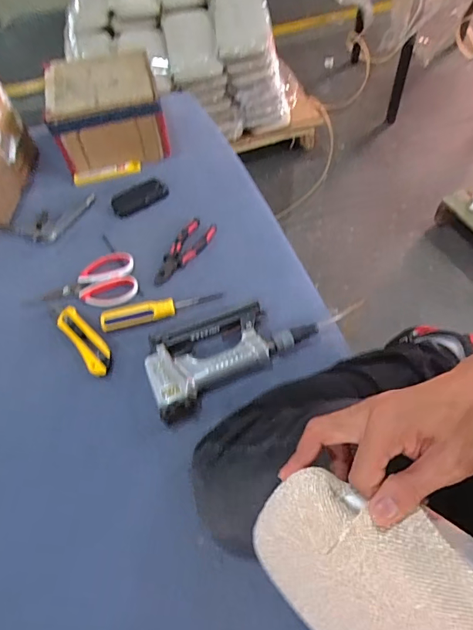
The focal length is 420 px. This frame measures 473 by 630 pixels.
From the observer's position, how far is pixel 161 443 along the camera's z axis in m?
0.58

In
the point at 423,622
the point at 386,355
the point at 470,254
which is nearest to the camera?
the point at 423,622

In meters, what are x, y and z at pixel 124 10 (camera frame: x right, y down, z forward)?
(-0.542, -1.476, 2.046)

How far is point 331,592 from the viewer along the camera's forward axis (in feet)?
1.05

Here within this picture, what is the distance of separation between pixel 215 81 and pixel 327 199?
0.69 m

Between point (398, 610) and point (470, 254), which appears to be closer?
point (398, 610)

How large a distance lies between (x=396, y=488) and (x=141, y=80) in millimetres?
880

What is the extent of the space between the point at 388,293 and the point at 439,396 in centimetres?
144.3

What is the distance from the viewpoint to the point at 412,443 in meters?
0.28

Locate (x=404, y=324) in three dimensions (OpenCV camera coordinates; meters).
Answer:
(0.629, 0.034, 1.583)

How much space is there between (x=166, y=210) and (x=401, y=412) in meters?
0.63

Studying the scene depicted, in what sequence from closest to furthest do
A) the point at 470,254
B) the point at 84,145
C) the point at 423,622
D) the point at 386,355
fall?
1. the point at 423,622
2. the point at 386,355
3. the point at 84,145
4. the point at 470,254

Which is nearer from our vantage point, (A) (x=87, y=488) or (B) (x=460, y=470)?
(B) (x=460, y=470)

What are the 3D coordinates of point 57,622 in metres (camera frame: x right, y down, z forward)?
(-0.216, 0.370, 0.508)

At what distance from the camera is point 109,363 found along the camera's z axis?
0.63 m

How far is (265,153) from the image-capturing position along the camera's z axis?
2.06 meters

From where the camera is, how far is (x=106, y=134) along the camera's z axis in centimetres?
81.9

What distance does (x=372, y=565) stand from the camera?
0.28m

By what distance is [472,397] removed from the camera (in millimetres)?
281

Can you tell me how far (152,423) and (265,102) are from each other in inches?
70.08

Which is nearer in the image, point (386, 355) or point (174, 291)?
point (386, 355)

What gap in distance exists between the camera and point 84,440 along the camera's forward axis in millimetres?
604

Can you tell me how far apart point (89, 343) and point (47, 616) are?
1.144 feet
